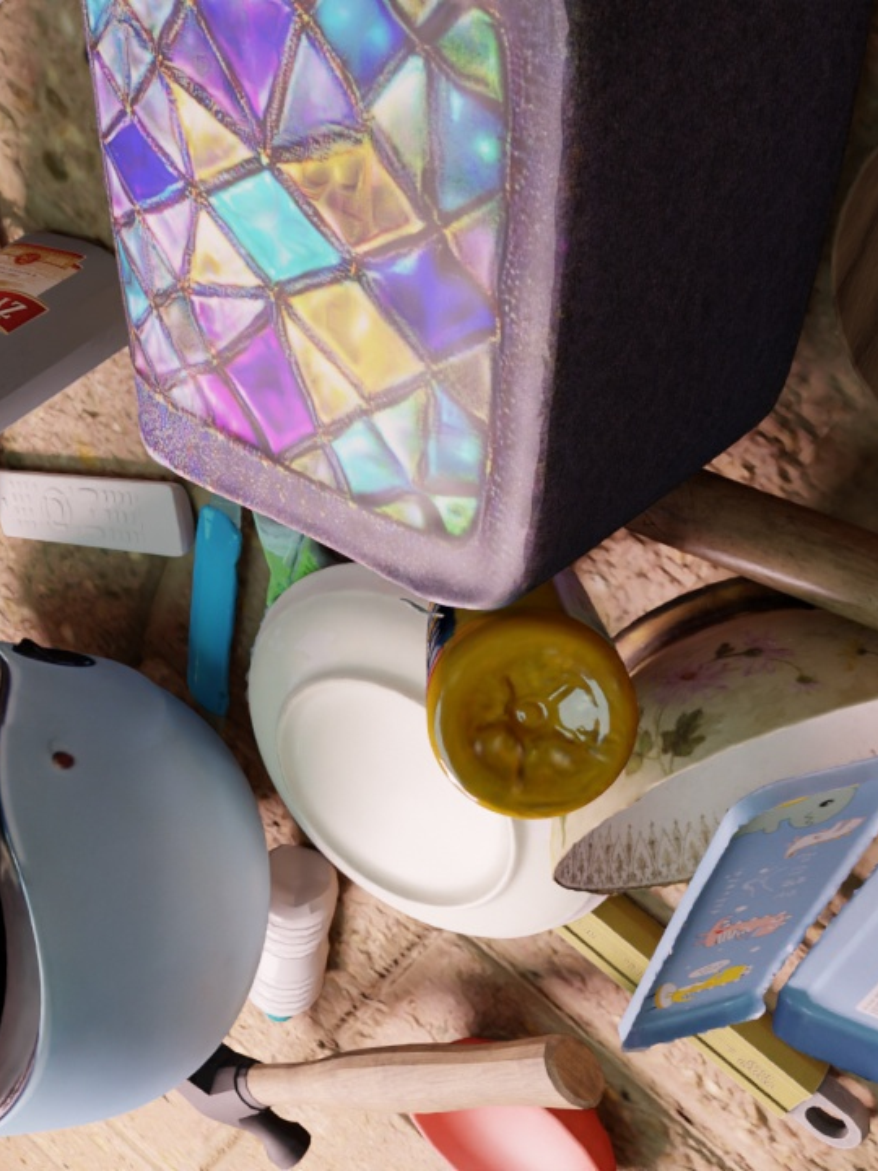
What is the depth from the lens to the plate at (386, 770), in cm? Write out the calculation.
Edge pixels: (296, 581), (516, 938)
True size across the line of sight: about 17.1 cm
Size in the image = sqrt((516 - 296)^2 + (938 - 581)^2) = 419 px
Focal length: about 1490 px
Distance = focal length * true size / size in the image = 1490 * 17.1 / 419 = 60.8 cm
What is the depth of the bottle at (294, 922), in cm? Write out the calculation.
Edge pixels: (307, 847), (283, 1021)
True size across the line of sight: about 9.3 cm
Size in the image = sqrt((307 - 283)^2 + (1021 - 847)^2) = 176 px
Distance = focal length * true size / size in the image = 1490 * 9.3 / 176 = 78.7 cm
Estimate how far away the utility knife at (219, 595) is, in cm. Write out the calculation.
Edge pixels: (222, 498), (203, 710)
True size across the line of sight: about 9.6 cm
Size in the image = sqrt((222 - 203)^2 + (710 - 498)^2) = 213 px
Distance = focal length * true size / size in the image = 1490 * 9.6 / 213 = 67.2 cm
